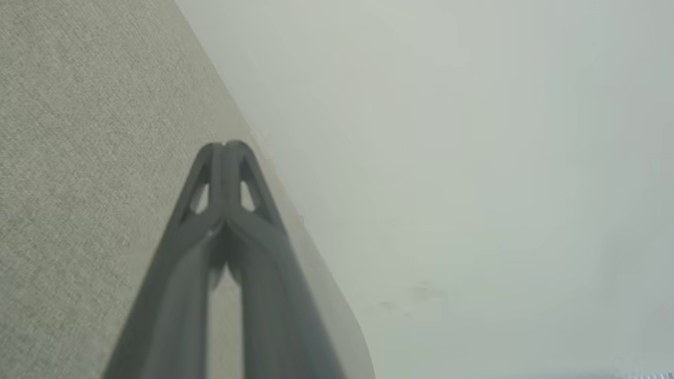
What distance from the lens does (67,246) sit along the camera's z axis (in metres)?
0.183

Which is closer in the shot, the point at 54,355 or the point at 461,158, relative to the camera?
the point at 54,355

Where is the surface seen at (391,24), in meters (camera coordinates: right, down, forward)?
(0.079, -0.233, 0.615)

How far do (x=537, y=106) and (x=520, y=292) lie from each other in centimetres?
46.8

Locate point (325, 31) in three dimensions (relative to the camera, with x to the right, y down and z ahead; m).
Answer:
(-0.014, -0.228, 0.615)

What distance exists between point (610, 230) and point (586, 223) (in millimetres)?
50

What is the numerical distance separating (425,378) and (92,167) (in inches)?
48.44

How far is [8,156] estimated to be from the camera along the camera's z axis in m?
0.160

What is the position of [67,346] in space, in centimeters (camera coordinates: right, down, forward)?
(-11.4, 6.9, 17.7)

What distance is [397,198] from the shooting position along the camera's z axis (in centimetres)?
83.9

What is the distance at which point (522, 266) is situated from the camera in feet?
3.199

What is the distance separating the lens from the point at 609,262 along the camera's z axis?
977 mm

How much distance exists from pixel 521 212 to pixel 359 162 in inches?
12.42

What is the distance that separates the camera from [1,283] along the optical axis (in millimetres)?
151

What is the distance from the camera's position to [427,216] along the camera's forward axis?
87.5 centimetres

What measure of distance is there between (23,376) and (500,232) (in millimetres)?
862

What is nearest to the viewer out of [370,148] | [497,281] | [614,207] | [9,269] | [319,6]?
[9,269]

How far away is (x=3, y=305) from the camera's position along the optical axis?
0.496ft

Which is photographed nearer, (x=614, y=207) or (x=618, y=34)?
(x=618, y=34)

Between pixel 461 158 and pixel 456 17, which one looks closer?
pixel 456 17

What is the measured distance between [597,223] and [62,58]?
0.934 m

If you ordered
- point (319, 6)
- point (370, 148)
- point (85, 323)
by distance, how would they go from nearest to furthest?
point (85, 323), point (319, 6), point (370, 148)

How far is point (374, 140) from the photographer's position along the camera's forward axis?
2.459 feet
